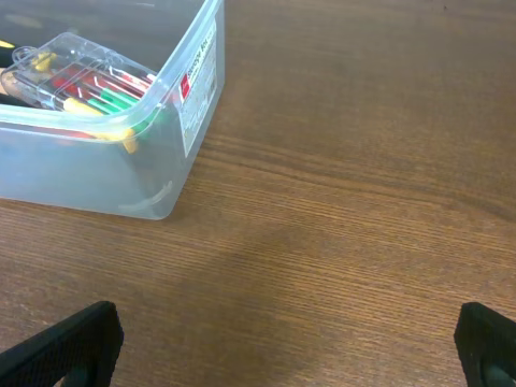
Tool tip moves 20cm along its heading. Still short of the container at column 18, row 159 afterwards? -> no
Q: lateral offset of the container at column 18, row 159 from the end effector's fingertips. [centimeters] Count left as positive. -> 15.2
